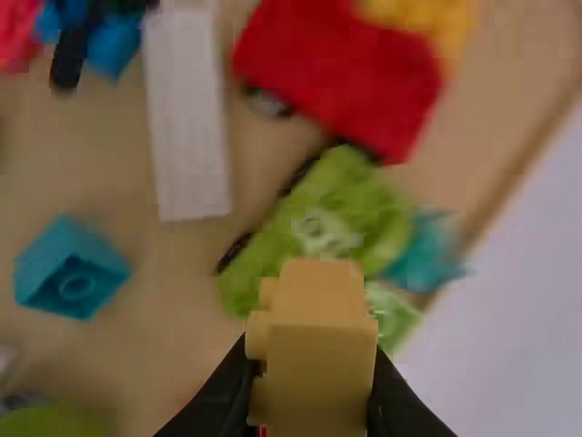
Query: What's the actual width across the teal plastic brick seen at (73,269) in millimeters? Just the number.
Result: 46
Query: what is distance of the teal plastic brick seen at (73,269) to the camera
(in millimeters) Just the number.
Result: 155
Query: Please determine how far apart the red plastic block seen at (342,76) and the teal plastic brick seen at (73,269) are. (in millimeters) Just the number.
Result: 146
Query: How far away does the long white plastic block seen at (186,118) sit from the point where this was shot in millimeters? Just the number.
Result: 163
